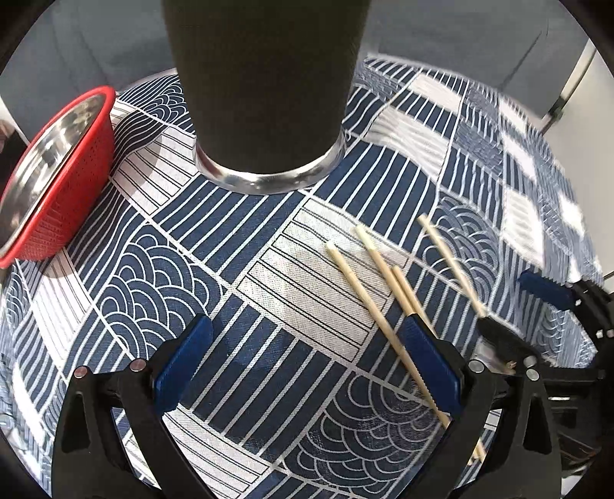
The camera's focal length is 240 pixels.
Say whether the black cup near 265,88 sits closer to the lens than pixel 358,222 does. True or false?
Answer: true
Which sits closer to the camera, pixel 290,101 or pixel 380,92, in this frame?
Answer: pixel 290,101
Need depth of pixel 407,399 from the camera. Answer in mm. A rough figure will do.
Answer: 104 mm
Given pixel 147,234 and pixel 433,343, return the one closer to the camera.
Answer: pixel 433,343
